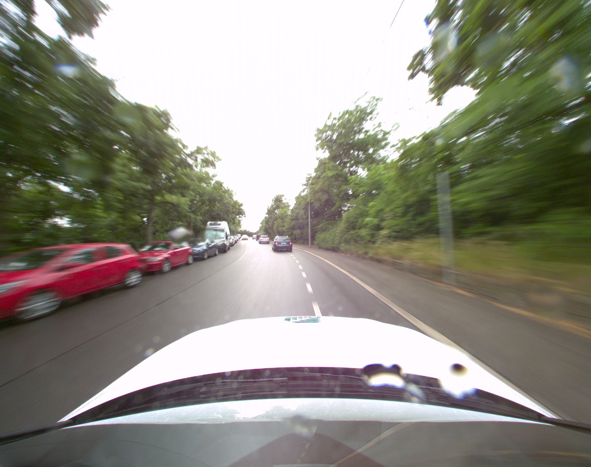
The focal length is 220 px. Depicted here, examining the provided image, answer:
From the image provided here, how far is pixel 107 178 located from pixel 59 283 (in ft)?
20.2

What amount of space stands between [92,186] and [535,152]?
14.2 metres

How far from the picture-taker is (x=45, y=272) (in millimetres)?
4725

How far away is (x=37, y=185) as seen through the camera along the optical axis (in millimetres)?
7123

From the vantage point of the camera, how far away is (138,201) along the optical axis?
468 inches

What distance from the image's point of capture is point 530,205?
6.06 meters

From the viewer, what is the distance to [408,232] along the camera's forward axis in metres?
10.4

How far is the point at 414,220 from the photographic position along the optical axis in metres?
10.2

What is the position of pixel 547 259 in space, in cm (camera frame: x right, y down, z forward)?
(484, 53, 433)

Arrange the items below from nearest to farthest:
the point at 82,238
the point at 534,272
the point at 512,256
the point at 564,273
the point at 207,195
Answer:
1. the point at 564,273
2. the point at 534,272
3. the point at 512,256
4. the point at 82,238
5. the point at 207,195

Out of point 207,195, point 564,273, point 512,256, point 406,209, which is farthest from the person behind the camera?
point 207,195

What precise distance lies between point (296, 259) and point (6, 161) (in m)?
11.5

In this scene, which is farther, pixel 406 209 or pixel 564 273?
pixel 406 209

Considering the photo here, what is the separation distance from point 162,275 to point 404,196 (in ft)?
38.9

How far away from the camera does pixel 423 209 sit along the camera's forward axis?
1020 cm

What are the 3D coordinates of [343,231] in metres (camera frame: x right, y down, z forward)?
(3.29, -0.05, 16.80)

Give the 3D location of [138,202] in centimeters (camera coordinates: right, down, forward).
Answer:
(-887, -160, 1220)

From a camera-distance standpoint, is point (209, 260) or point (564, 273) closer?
point (564, 273)

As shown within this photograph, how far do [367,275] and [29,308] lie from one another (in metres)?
8.39

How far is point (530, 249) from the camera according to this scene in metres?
4.33

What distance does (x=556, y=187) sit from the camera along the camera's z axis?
5.65 meters

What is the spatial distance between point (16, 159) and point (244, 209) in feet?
142
